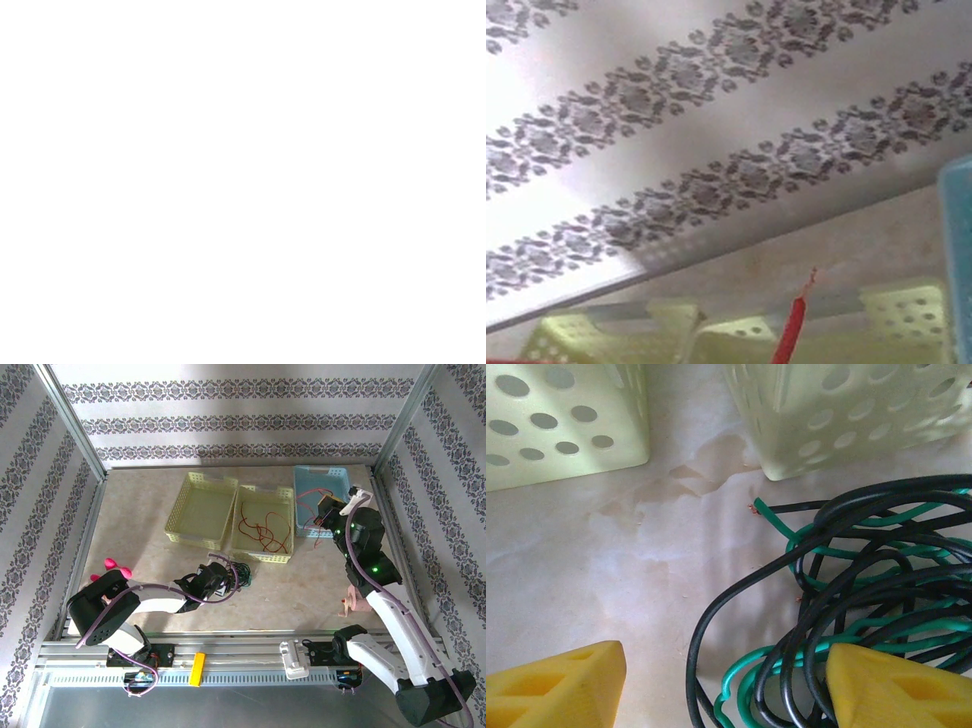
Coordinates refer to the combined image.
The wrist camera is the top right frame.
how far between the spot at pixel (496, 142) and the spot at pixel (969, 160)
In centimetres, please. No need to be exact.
About 48 cm.

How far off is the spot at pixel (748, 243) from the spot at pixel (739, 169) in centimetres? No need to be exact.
About 10 cm.

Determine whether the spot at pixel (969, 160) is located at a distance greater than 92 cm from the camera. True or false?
False.

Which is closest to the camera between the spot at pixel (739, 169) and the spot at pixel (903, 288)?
The spot at pixel (903, 288).

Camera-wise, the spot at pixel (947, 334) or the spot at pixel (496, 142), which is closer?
The spot at pixel (947, 334).

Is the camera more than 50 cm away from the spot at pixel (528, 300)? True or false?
True.

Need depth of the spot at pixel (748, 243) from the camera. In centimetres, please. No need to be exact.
About 71 cm.

